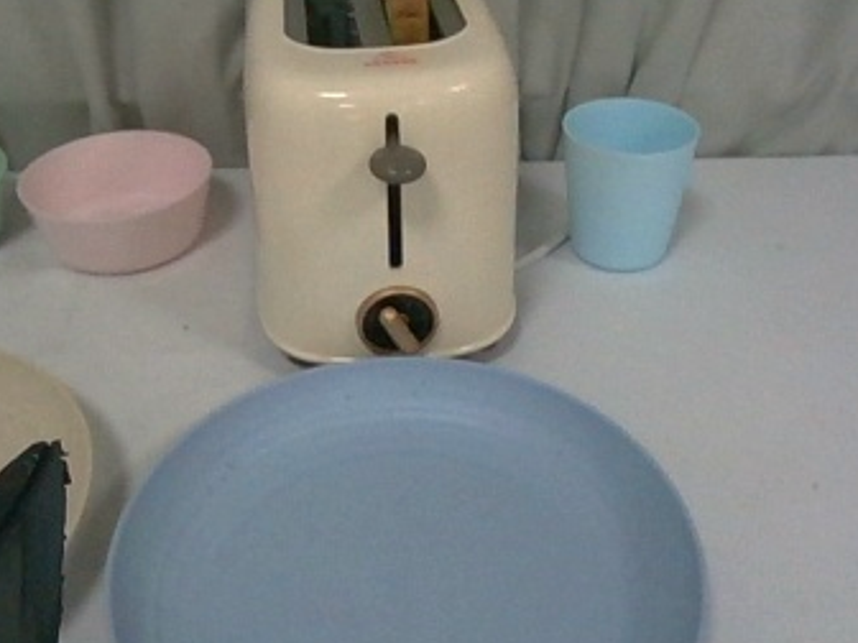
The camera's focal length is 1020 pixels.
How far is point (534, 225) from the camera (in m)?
0.631
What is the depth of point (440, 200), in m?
0.459
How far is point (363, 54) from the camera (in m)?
0.457
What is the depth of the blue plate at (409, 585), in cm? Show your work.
Real size ≈ 21.7 cm
Edge pixels: (111, 589), (703, 589)
Size in the image = 703 − 111 = 592 px
Depth = focal length × real size ÷ size in the image = 1020 × 21.7 ÷ 592 = 37.4 cm
